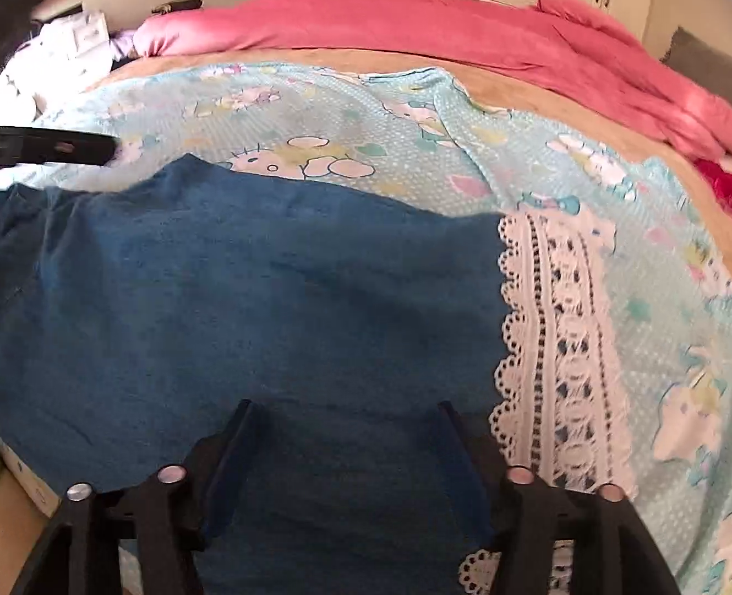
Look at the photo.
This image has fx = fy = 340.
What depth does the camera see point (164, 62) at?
586 millimeters
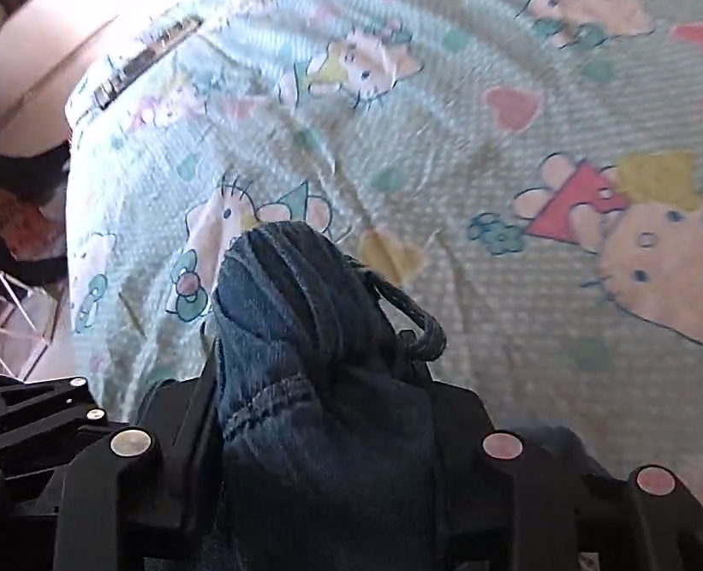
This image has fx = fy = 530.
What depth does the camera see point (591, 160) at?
234 millimeters
